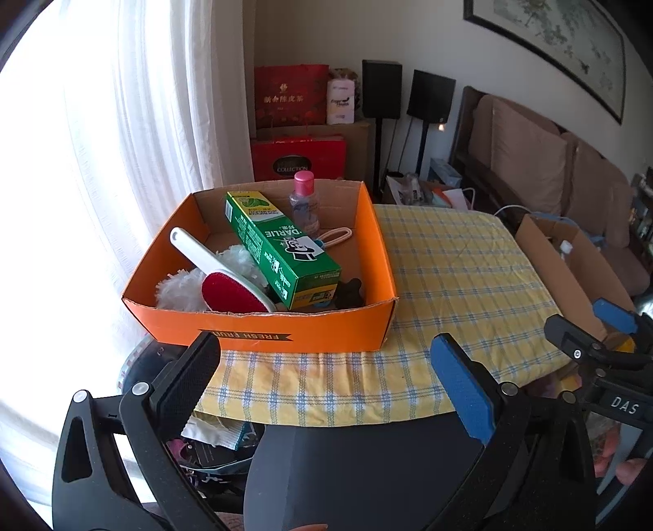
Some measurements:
### Point to a pink cap.
(304, 181)

### Locate an orange cardboard box and estimate the distance from the camera (centimeters).
(269, 326), 21.8 cm

### When you look at this photo, can you tell me which of the two, the spot at (201, 117) or the spot at (432, 409), is positioned farther away from the camera that took it? Reply in plain English.
That's the spot at (201, 117).

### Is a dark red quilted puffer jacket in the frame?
no

### Give a pixel on a green Darlie toothpaste carton, and its distance along the optical axis in centimeters.
(282, 249), 25.9 cm

